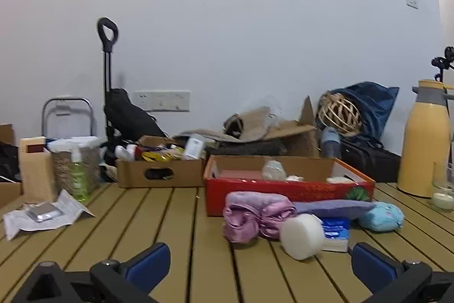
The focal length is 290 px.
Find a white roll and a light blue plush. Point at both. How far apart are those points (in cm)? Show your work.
White roll: at (302, 234), depth: about 36.6 cm
Light blue plush: at (384, 217), depth: about 45.8 cm
Difference in the image plane: about 16.0 cm
Depth difference = 45.8 - 36.6 = 9.2 cm
Straight-line distance = sqrt(difference in the image plane^2 + depth difference^2) = sqrt(16.0^2 + 9.2^2) = 18.5 cm
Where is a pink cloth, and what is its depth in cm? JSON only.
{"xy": [251, 214], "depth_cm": 42.3}
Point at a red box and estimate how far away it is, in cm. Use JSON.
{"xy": [315, 170], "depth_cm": 73.9}
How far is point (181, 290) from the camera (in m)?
0.300
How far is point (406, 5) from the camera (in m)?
1.221
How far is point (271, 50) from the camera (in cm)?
118.6
